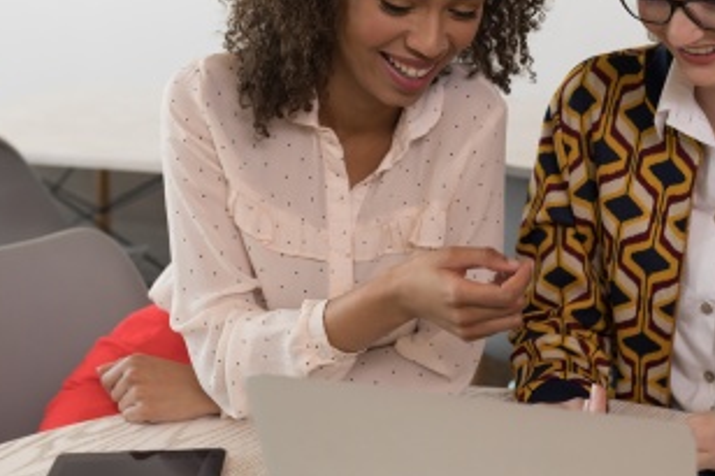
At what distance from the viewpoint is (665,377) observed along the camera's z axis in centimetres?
156

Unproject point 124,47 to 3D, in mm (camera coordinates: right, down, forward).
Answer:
(-795, -650, 4510)

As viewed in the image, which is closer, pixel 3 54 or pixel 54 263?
pixel 54 263

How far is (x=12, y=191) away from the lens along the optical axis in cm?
271

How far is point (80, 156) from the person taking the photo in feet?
9.85

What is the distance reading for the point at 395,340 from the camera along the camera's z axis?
156 centimetres

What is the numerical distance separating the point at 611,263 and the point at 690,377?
0.55 ft

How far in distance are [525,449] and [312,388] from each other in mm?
162

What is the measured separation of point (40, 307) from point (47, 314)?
0.05 ft

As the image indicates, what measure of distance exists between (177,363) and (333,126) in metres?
0.34

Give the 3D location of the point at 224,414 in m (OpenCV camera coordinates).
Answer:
(-0.15, 0.20, 1.51)

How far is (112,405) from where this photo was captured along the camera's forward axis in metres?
1.67

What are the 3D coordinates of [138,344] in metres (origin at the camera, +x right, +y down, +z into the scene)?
(-0.28, 0.14, 1.73)

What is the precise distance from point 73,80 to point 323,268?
3253 millimetres

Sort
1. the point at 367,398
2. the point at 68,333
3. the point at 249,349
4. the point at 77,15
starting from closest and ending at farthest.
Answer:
1. the point at 367,398
2. the point at 249,349
3. the point at 68,333
4. the point at 77,15

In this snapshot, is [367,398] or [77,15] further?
[77,15]

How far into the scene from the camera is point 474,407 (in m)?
0.91

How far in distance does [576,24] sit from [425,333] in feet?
8.22

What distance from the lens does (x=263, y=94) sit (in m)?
1.54

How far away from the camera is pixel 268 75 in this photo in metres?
1.54

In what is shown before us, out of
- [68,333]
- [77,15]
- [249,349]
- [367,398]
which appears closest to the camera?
[367,398]

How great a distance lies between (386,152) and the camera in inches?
63.3

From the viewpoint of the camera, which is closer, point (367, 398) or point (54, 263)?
point (367, 398)
